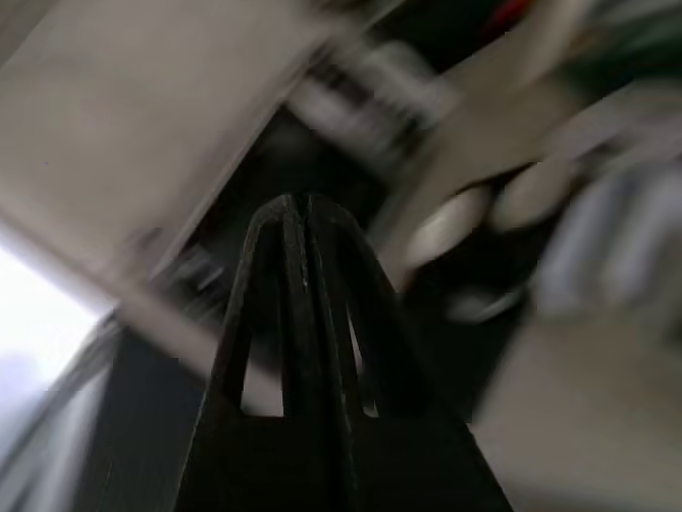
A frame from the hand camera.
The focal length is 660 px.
Going by depth from the camera, is point column 654, row 73 the nearer one relative to point column 444, row 151?
[A] No
[B] Yes
[B] Yes
So how far away from us is point column 272, row 178 in this picture?
[A] 990mm
[B] 1950mm
[C] 3841mm
[A] 990mm
Estimate the camera's range to point column 622, row 213.
[A] 639mm
[B] 297mm
[A] 639mm
the depth at point column 666, row 175?
[A] 609mm
[B] 859mm
[C] 1211mm
[A] 609mm
Distance of point column 575, row 296 from the lens?
[A] 656mm
[B] 920mm
[A] 656mm
Quick one: depth of point column 664, row 168?
[A] 616mm
[B] 894mm
[A] 616mm
